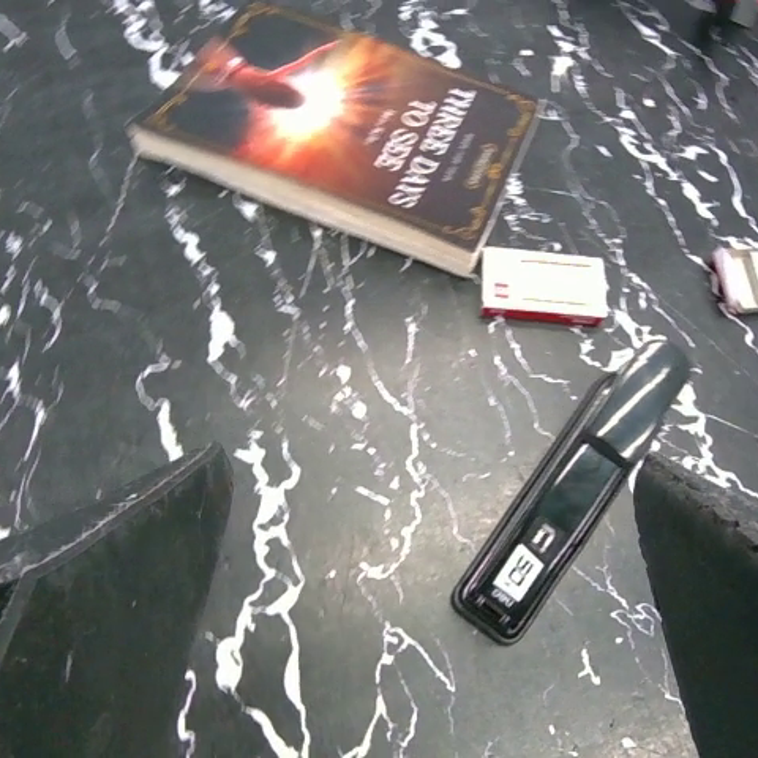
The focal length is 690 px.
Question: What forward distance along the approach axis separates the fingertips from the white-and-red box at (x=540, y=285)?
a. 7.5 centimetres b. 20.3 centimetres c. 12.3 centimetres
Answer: b. 20.3 centimetres

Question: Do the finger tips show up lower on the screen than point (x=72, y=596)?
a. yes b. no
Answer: b. no

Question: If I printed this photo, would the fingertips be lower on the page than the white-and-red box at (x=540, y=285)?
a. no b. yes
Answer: b. yes

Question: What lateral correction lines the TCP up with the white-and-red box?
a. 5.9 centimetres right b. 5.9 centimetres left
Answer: a. 5.9 centimetres right

